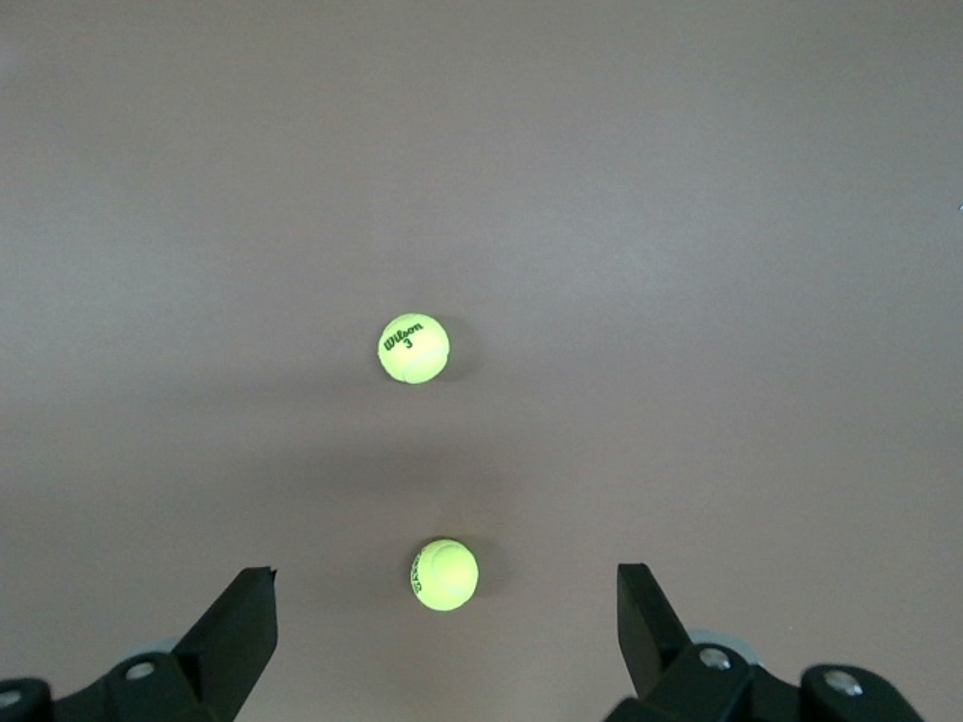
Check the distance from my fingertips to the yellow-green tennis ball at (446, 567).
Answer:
about 42.3cm
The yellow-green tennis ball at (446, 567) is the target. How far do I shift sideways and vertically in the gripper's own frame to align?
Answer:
left 2.3cm; down 18.3cm
